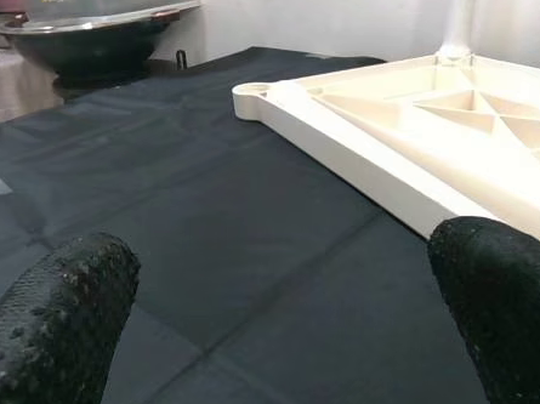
Estimate how far from the lens point (263, 288) is. Measure in centimeters. Use a full sentence.
=> In camera coordinates, point (263, 288) has a depth of 32.5 centimetres.
Estimate how far from the lens point (335, 90) is. Measure in centimeters. Use a full sentence.
=> In camera coordinates, point (335, 90) has a depth of 62.3 centimetres.
Estimate how far from the lens point (342, 168) is. Measure in centimeters. Use a full sentence.
=> In camera coordinates, point (342, 168) has a depth of 45.2 centimetres.
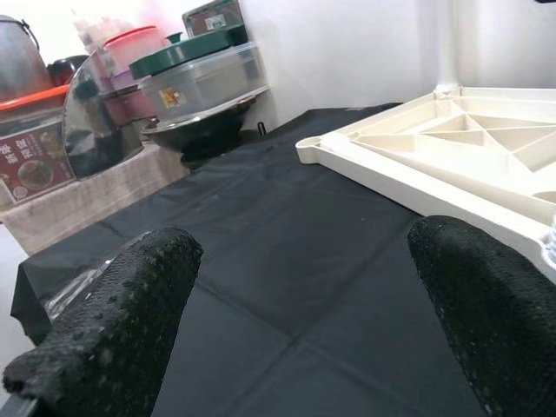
Estimate how far from the lens point (391, 388) is. Measure in centimeters. Use a full sentence.
=> In camera coordinates, point (391, 388) has a depth of 23.8 centimetres.
Estimate how far from the lens point (330, 243) is. Measure in centimeters. Use a full sentence.
=> In camera coordinates, point (330, 243) has a depth of 41.2 centimetres.
Estimate how far from the lens point (466, 193) is. Measure in centimeters. Use a full sentence.
=> In camera coordinates, point (466, 193) has a depth of 37.2 centimetres.
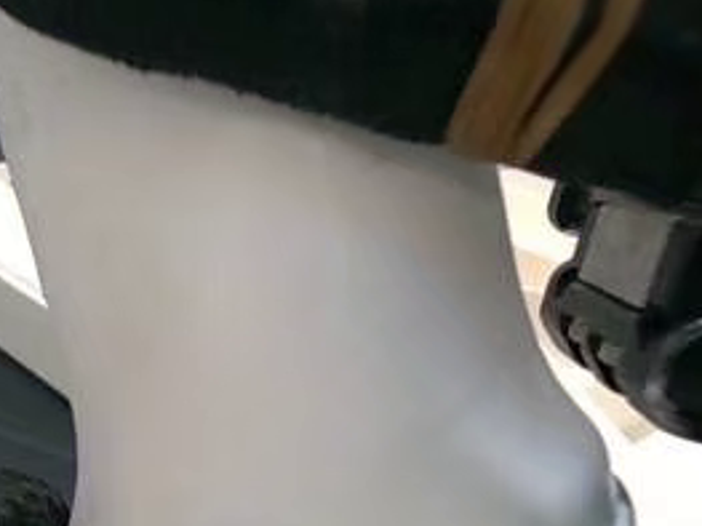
Estimate how far from the lens point (276, 169) is. Measure in centimeters. Use a full sentence.
=> In camera coordinates, point (276, 169) has a depth of 7.2 centimetres.
Estimate how far from the lens point (407, 209) is. Measure in centimeters. Use a full sentence.
=> In camera coordinates, point (407, 209) has a depth of 7.5 centimetres.
Estimate how far from the lens point (636, 150) is. Measure in centimeters. Use a full sentence.
=> In camera coordinates, point (636, 150) has a depth of 6.6 centimetres.
